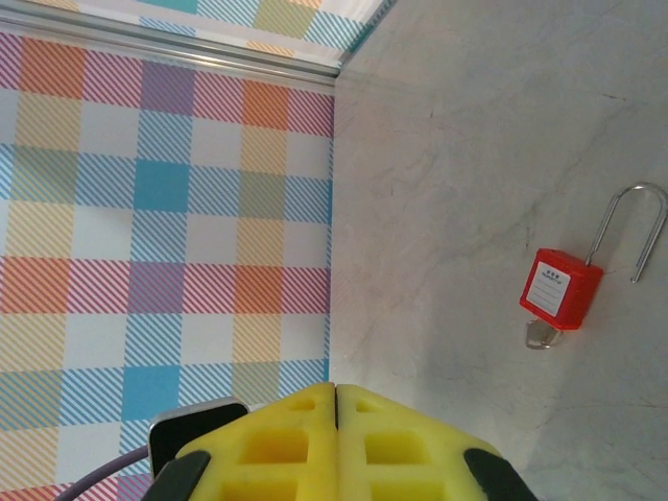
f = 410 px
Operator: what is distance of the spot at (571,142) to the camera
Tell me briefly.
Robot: Maybe 29.1 cm.
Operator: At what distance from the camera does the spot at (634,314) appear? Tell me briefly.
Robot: 24.5 cm from the camera.
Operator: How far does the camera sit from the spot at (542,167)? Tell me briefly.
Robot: Approximately 31.5 cm.
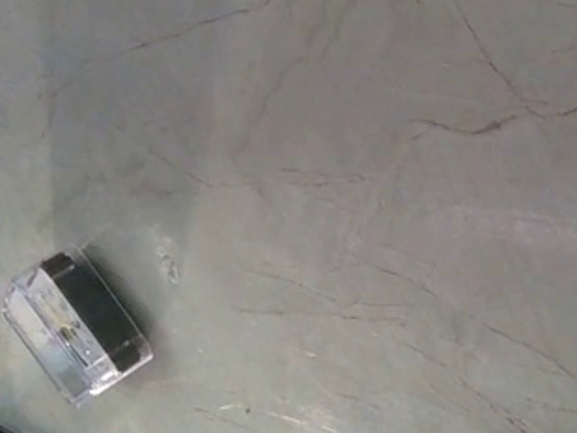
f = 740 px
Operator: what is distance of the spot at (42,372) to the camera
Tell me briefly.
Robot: Maybe 42.6 cm.
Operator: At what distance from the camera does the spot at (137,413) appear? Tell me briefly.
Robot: 37.0 cm from the camera.
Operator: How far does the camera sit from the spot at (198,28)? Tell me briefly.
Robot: Approximately 22.6 cm.
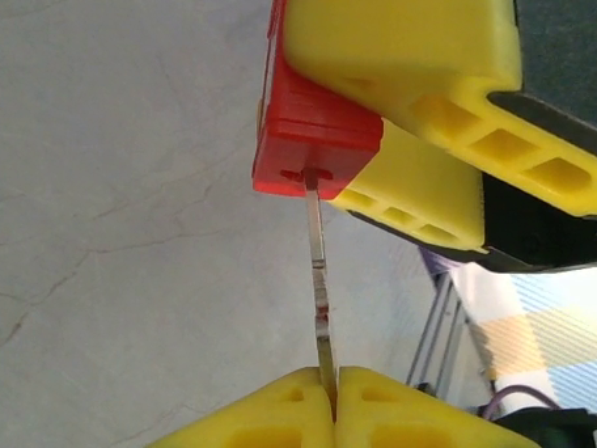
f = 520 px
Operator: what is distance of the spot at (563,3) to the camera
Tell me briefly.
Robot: Maybe 7.0 cm.
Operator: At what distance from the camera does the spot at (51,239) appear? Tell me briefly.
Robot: 22.2 cm from the camera.
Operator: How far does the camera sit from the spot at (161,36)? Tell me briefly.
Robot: Approximately 31.9 cm.
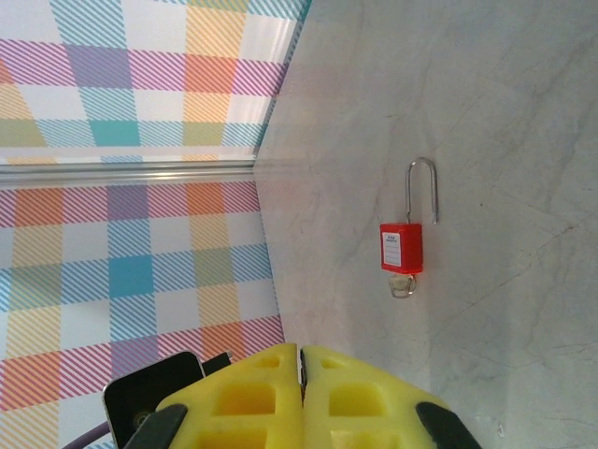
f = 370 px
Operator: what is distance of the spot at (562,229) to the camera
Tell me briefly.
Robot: Maybe 21.3 cm.
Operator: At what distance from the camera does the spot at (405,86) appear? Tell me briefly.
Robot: 33.9 cm from the camera.
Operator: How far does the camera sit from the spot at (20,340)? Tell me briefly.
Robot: Approximately 68.0 cm.
